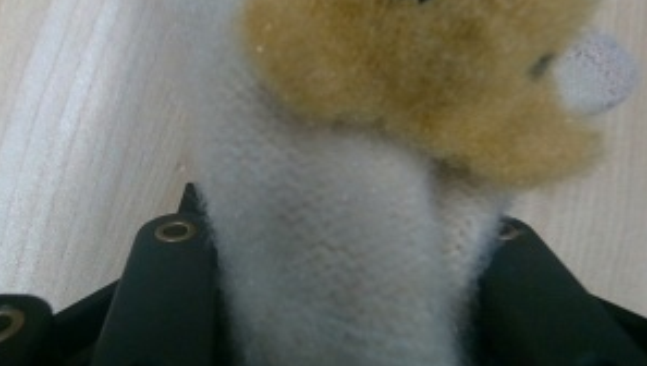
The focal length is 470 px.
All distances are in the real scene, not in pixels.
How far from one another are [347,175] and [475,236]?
22mm

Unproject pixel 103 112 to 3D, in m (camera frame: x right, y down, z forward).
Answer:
(-0.061, -0.020, 0.124)

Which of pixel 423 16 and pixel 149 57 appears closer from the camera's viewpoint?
pixel 423 16

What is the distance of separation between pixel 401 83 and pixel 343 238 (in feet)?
0.075

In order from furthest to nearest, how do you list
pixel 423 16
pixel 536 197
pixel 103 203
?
pixel 536 197 → pixel 103 203 → pixel 423 16

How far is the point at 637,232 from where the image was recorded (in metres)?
0.147

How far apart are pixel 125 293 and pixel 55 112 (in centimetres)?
8.0

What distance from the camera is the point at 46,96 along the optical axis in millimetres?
122

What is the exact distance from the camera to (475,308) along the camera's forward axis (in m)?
0.073

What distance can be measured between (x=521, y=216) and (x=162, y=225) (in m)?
0.103

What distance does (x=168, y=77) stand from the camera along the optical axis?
0.129 m

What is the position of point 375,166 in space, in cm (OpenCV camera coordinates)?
(0.7, -0.2, 6.7)

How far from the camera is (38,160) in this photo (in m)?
0.119

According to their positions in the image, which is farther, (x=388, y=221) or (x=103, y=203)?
(x=103, y=203)

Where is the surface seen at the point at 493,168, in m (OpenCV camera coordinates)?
(0.024, -0.002, 0.071)

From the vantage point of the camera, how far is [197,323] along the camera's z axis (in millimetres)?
61

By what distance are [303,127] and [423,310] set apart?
0.099ft

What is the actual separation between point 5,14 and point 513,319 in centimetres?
14.6

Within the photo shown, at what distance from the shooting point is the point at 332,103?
0.215ft

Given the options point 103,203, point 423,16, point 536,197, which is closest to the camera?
point 423,16

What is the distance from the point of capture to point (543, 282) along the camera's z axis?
7.3cm

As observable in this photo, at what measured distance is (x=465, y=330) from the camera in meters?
0.072

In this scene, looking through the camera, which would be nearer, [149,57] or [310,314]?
[310,314]
